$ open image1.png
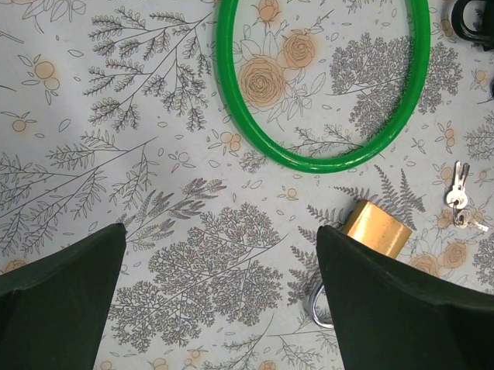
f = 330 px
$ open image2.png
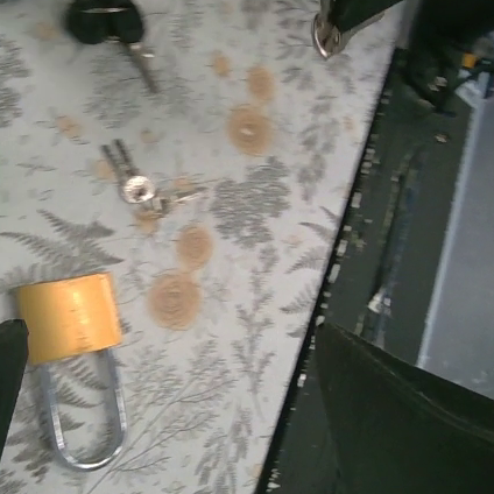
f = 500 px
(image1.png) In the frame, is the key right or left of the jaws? right
